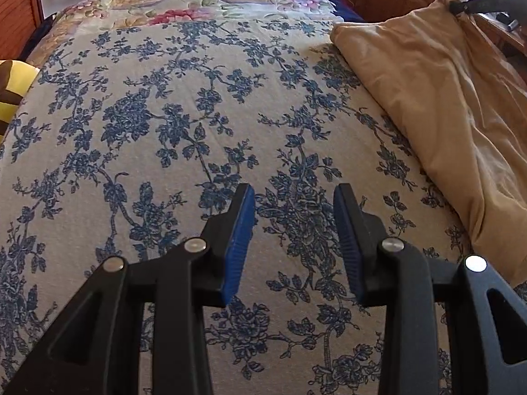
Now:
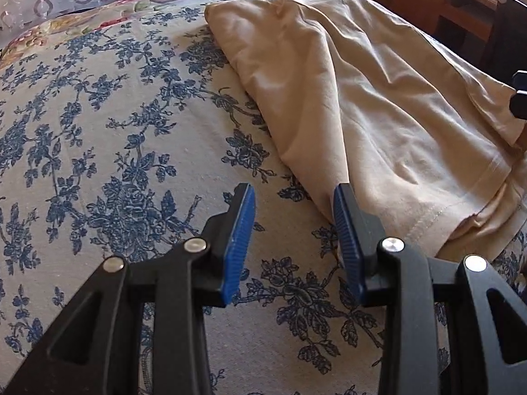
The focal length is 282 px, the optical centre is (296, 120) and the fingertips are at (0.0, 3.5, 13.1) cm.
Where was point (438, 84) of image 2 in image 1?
[514, 131]
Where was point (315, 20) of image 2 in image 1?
[445, 58]
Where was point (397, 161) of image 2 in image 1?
[498, 184]
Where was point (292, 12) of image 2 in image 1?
[423, 47]
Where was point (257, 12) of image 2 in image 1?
[383, 41]
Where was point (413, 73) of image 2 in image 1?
[500, 120]
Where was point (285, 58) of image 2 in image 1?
[422, 89]
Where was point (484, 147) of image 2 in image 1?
out of view
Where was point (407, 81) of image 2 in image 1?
[497, 126]
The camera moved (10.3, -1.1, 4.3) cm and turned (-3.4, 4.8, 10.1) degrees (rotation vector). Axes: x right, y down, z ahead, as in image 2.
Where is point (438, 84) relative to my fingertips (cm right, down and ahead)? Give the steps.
Same point in image 1: (514, 131)
Lens distortion: too large to triangulate
Estimated depth ≈ 24.0 cm
Right of the camera ≈ 13.4 cm
Down from the camera ≈ -3.4 cm
Offset = (right, down, depth) - fingertips = (13.4, -3.4, 24.0) - (0.0, 3.5, 13.1) = (13.4, -6.9, 10.9) cm
Between the fingers? no
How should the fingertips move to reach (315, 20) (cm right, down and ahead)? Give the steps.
Same point in image 1: (445, 58)
Lens distortion: too large to triangulate
Estimated depth ≈ 26.4 cm
Right of the camera ≈ 1.9 cm
Down from the camera ≈ -9.7 cm
Offset = (right, down, depth) - fingertips = (1.9, -9.7, 26.4) - (0.0, 3.5, 13.1) = (1.9, -13.2, 13.3) cm
Between the fingers? no
